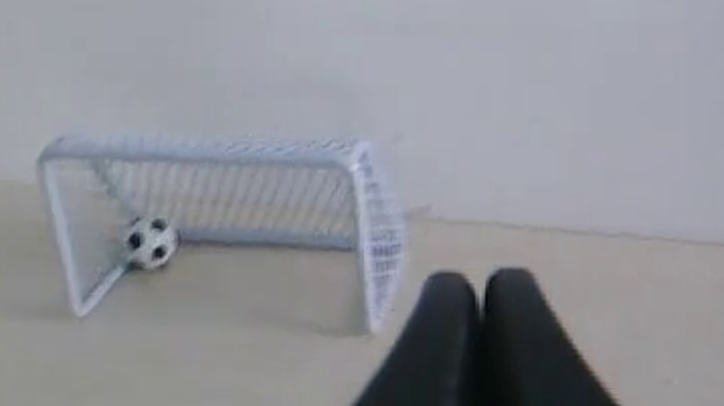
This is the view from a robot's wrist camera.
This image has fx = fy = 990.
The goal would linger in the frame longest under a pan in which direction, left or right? left
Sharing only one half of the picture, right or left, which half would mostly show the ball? left
